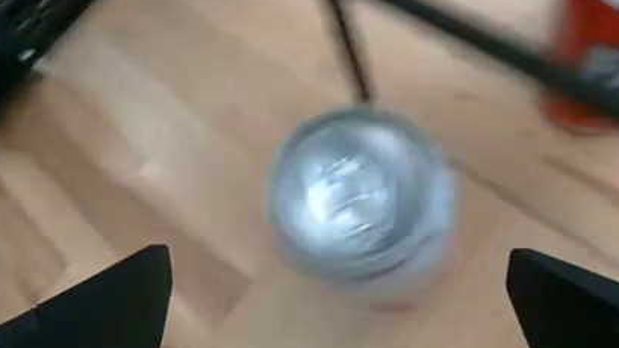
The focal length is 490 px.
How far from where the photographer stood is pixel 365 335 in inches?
10.26

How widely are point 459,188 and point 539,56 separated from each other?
0.446ft

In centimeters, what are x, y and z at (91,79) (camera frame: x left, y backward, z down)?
(19.3, -43.2, -8.4)

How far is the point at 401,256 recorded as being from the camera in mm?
153

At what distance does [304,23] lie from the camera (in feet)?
1.284

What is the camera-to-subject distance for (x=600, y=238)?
0.287 meters

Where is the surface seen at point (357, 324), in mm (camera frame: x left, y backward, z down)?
(-26, -263, 81)

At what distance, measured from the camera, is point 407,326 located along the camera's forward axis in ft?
0.840

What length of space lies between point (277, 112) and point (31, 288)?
237mm

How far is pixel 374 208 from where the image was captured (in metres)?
0.156

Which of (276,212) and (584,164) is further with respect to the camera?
(584,164)

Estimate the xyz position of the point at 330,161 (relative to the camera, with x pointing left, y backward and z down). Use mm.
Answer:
(-7, -163, -4)

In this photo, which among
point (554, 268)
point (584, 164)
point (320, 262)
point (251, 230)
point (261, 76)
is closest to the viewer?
point (554, 268)

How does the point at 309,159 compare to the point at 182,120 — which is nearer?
the point at 309,159

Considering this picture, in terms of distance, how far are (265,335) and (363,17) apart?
245 mm

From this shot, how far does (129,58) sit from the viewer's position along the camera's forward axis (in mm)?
429

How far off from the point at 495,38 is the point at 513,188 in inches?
7.17

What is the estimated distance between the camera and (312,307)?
273mm

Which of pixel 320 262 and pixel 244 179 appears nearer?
pixel 320 262

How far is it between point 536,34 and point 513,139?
0.080 metres

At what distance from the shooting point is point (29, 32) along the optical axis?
0.452 meters

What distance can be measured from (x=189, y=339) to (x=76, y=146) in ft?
0.645

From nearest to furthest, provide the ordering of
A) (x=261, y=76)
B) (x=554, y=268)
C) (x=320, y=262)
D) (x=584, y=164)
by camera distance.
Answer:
(x=554, y=268)
(x=320, y=262)
(x=584, y=164)
(x=261, y=76)
